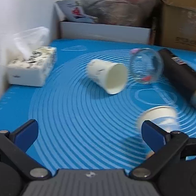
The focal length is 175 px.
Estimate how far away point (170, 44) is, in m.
0.706
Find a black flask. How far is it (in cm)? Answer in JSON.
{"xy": [187, 81], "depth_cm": 34.2}
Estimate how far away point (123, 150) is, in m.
0.257
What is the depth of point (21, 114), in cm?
31.8
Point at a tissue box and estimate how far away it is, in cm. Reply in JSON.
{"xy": [32, 69], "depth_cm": 37.6}
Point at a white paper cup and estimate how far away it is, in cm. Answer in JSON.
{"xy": [109, 77], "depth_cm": 36.3}
